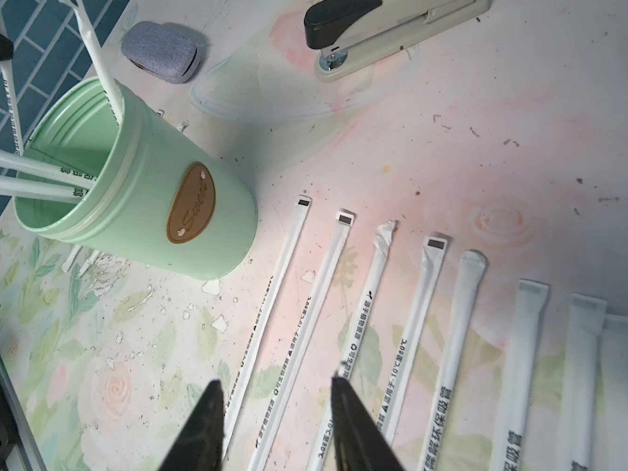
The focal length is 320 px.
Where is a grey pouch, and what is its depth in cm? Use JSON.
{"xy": [159, 49], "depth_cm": 43.1}
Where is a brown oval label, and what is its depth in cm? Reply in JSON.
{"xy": [194, 201], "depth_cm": 23.1}
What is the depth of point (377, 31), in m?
0.285
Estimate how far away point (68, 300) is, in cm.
40.5
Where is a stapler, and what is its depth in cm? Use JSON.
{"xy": [365, 23], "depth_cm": 27.4}
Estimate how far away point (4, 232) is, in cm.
54.0
